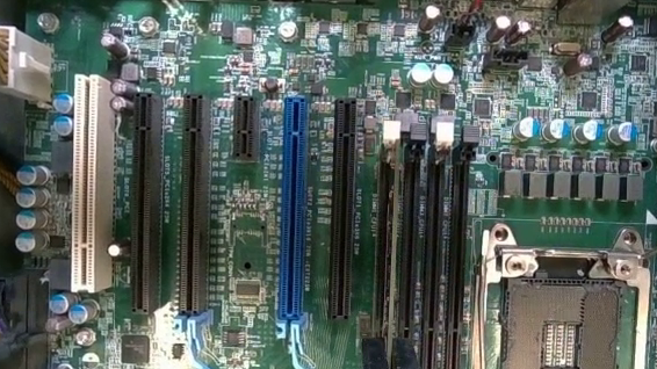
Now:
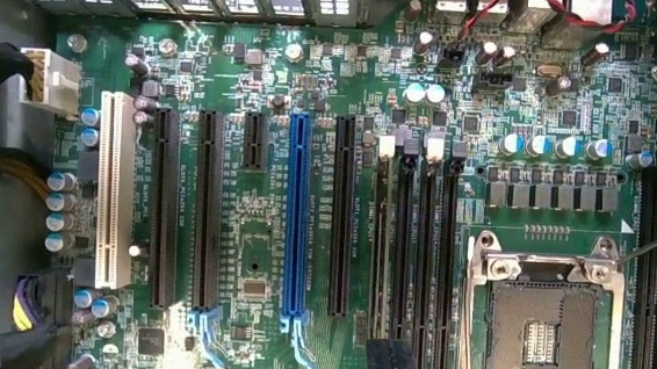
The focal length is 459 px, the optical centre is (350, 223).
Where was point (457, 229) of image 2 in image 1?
[469, 222]
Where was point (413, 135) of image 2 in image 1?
[420, 119]
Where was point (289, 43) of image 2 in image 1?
[282, 21]
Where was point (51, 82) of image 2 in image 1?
[17, 64]
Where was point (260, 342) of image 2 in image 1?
[255, 349]
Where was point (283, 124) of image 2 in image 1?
[277, 110]
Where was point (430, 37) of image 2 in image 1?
[437, 12]
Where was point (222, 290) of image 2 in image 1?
[212, 292]
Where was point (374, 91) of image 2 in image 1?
[376, 72]
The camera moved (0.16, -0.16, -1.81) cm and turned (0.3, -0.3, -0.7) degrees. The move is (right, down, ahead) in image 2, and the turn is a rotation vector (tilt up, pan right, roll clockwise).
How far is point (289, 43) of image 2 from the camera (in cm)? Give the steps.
In image 1: (282, 21)
Lens distortion: small
Corrected for the turn = (282, 21) rotated by (-0.3, 0.3, 0.7) degrees = (287, 23)
Shift in y = 23 - 43 = -20 px
Pixels from centre = 23 - 223 = -200 px
Depth = (focal length · move down - pixels from centre · move ahead) / shift = (459 · (-0.16) - (-200) · (-1.81)) / (-20) = (-73.44 - 362) / (-20) = -435.44 / (-20) = 21.8 cm
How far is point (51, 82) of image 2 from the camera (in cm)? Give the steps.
In image 1: (17, 64)
Lens distortion: small
Corrected for the turn = (17, 64) rotated by (-0.3, 0.3, 0.7) degrees = (23, 63)
Shift in x = 23 - 51 = -28 px
Pixels from centre = 23 - 350 = -327 px
Depth = (focal length · move right - pixels from centre · move ahead) / shift = (459 · 0.16 - (-327) · (-1.81)) / (-28) = (73.44 - 591.87) / (-28) = -518.43 / (-28) = 18.5 cm
